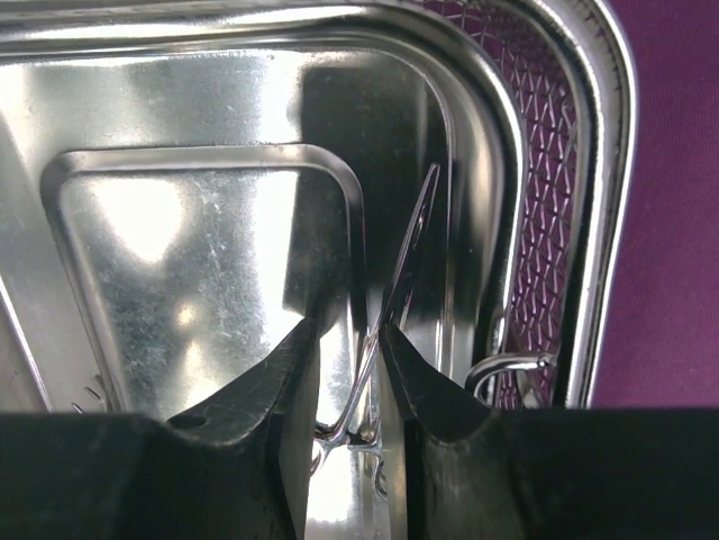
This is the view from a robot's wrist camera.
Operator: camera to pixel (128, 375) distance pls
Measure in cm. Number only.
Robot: 16.9
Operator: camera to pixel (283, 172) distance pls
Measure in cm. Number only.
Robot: 13.4
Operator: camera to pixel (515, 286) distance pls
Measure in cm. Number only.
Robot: 9.6
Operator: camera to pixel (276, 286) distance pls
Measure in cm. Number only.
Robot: 15.0
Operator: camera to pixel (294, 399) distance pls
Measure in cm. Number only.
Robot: 9.1
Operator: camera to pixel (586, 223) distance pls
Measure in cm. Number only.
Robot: 7.3
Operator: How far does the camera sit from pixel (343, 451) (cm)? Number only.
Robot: 18.3
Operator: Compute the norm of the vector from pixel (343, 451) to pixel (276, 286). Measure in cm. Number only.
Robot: 7.4
